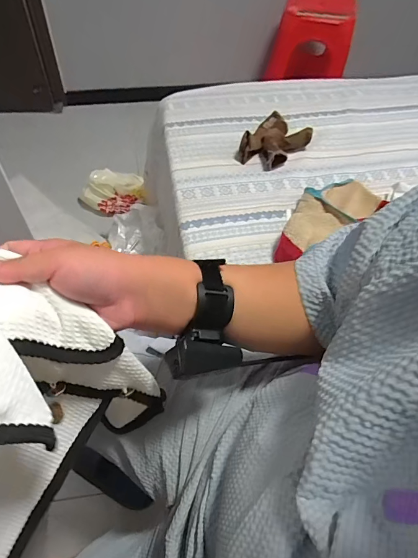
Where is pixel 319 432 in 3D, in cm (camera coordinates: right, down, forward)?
(6.6, 9.6, 21.2)

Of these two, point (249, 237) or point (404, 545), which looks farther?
point (249, 237)

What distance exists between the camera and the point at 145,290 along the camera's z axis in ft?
0.960

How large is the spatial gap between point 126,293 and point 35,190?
1362 millimetres

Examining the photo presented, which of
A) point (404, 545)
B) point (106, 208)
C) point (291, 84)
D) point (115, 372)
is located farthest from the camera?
point (106, 208)

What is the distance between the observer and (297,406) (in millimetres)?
302

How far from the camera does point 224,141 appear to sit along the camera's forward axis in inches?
39.43

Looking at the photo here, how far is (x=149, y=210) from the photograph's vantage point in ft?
4.045

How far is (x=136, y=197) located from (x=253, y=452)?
1.395 meters

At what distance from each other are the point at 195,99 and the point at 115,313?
1007mm

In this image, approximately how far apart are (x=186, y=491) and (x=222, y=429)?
0.078 meters

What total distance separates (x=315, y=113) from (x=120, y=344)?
1068 mm

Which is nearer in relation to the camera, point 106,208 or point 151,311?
point 151,311

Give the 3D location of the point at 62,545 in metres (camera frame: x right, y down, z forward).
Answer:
(-0.331, 0.603, 0.713)

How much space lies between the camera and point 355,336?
24.7cm

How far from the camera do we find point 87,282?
273 mm

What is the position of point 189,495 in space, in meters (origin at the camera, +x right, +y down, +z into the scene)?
(-0.023, 0.239, 0.362)

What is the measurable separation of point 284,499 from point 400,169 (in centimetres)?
97.9

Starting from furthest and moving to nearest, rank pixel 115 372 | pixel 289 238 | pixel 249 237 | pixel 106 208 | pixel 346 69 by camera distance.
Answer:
1. pixel 346 69
2. pixel 106 208
3. pixel 249 237
4. pixel 289 238
5. pixel 115 372

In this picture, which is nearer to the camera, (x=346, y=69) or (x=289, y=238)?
(x=289, y=238)

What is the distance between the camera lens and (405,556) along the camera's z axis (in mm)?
174

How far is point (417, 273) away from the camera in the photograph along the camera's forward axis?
21.5 centimetres

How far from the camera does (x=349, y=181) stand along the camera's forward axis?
3.009 feet
